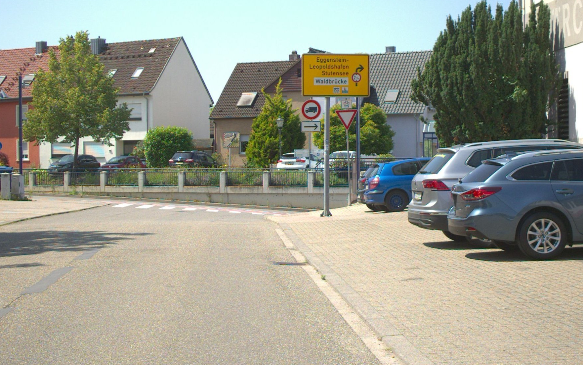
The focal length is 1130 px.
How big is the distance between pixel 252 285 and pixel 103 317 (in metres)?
3.20

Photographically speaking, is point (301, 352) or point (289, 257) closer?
point (301, 352)

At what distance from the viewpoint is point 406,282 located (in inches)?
543

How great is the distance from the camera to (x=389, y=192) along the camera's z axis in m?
31.2

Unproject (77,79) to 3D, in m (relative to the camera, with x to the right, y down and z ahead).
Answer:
(-12.96, -6.20, 68.46)

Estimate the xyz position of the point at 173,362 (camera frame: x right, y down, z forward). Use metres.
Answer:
(-0.90, 1.37, 8.68)

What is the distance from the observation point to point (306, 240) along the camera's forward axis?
21136 millimetres

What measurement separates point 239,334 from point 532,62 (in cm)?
2080

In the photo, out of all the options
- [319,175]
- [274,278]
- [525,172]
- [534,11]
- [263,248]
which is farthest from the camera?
[319,175]

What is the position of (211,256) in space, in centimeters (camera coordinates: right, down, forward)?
(-127, 116, 1793)

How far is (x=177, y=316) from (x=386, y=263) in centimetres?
593

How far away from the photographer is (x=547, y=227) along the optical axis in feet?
51.1

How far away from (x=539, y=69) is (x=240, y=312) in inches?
752

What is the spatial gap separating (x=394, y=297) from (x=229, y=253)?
21.0 ft

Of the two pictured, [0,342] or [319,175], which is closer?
[0,342]

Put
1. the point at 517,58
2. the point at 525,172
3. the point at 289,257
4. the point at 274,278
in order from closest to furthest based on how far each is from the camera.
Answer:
the point at 274,278 → the point at 525,172 → the point at 289,257 → the point at 517,58

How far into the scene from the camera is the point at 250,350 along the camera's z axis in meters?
9.15

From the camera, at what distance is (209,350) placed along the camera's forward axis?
9067 mm

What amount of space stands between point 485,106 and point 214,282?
1557cm

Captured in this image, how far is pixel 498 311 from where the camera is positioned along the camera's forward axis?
36.1ft

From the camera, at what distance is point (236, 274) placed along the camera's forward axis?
15.1 metres

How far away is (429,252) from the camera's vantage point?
17679 mm
